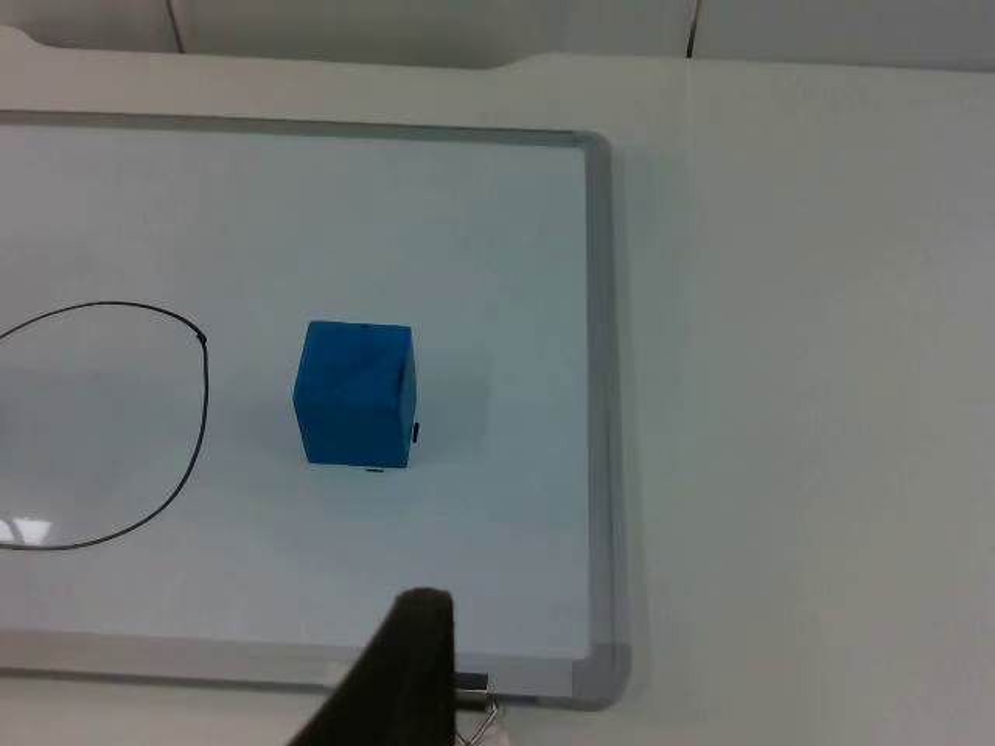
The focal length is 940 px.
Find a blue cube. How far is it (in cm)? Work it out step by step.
Position in the image: (356, 392)
Endpoints: (355, 324), (355, 467)
Size in pixels = 467 − 324 = 143 px
Physical size ≈ 6.9 cm
Distance = focal length × physical size ÷ size in pixels = 940 × 6.9 ÷ 143 = 45.4 cm
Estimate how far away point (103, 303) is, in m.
0.534
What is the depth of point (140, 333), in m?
0.519
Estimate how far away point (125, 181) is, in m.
0.604
